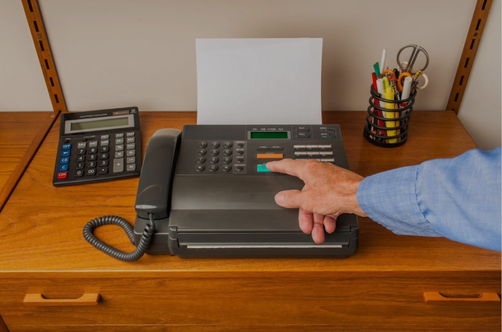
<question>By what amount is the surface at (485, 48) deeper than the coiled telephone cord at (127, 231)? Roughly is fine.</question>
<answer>0.21 m</answer>
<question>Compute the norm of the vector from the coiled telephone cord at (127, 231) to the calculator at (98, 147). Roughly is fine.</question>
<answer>0.21 m</answer>
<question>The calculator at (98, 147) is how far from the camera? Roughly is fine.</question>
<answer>1.04 m</answer>
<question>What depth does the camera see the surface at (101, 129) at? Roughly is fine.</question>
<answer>1.08 m</answer>
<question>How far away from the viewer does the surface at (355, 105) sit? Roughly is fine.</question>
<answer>1.21 m</answer>
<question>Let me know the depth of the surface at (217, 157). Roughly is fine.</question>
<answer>0.95 m</answer>
